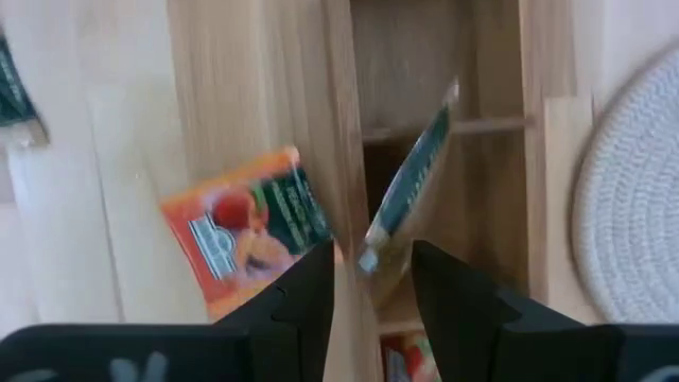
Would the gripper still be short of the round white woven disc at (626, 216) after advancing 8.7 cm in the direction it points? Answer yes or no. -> no
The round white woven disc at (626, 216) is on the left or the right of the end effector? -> Looks like right.
